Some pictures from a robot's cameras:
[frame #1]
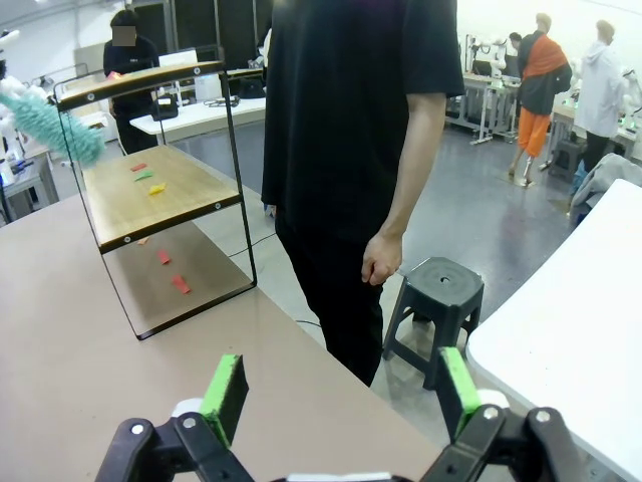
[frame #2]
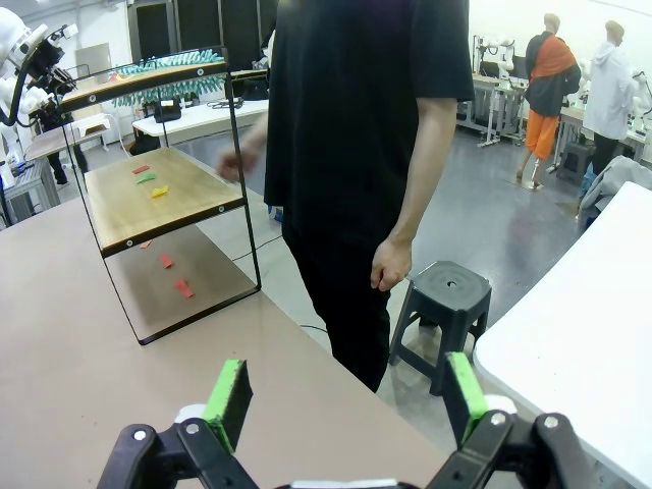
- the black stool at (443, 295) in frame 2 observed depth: 123 cm.
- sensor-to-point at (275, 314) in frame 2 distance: 53 cm.
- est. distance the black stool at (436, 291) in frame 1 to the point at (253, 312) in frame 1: 86 cm.
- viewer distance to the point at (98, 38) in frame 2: 398 cm.
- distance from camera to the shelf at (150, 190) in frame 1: 53 cm.
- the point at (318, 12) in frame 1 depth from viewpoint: 53 cm.
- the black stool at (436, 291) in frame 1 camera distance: 122 cm.
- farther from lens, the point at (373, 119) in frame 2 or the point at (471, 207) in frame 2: The point at (471, 207) in frame 2.
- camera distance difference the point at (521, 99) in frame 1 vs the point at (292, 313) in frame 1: 106 cm.
